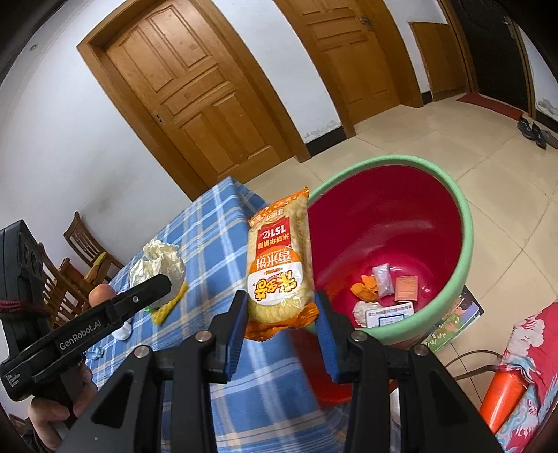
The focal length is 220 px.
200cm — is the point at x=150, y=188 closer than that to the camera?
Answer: Yes.
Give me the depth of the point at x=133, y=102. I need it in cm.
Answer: 104.7cm.
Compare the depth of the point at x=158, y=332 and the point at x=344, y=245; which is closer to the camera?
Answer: The point at x=158, y=332.
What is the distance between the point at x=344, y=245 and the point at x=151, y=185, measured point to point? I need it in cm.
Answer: 157.5cm.
